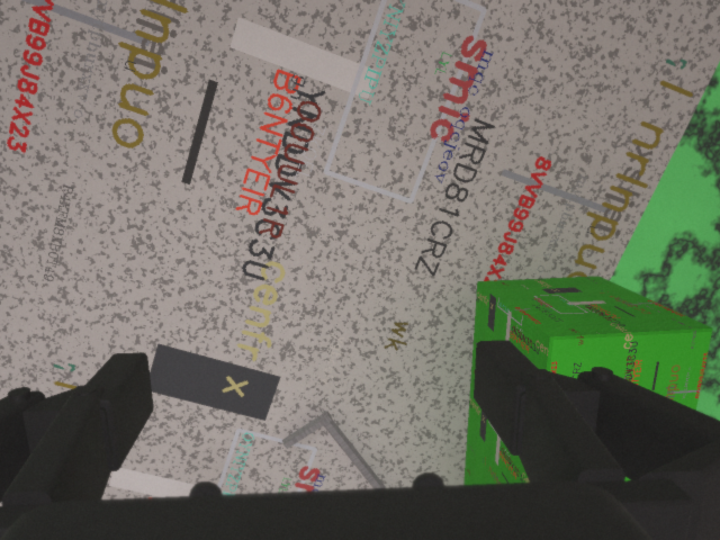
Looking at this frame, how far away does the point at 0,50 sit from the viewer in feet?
0.556

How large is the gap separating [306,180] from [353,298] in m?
0.054

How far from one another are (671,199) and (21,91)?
0.871 feet

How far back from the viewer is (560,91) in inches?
8.12

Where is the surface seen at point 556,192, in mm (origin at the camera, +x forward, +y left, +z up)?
(217, -82, 32)

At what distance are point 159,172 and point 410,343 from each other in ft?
0.421

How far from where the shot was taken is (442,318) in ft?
0.739

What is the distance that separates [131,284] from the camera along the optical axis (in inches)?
7.84

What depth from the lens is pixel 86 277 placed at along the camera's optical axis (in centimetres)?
19.5

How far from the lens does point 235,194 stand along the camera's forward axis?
0.196 metres

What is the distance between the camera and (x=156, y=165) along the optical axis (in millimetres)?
189

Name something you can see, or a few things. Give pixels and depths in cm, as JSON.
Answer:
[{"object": "hex key", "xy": [340, 440], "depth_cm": 22.9}]

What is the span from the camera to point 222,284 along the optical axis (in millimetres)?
205

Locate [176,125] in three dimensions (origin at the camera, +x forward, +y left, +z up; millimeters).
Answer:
(186, 71, 55)

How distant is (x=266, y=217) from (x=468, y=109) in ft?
0.300
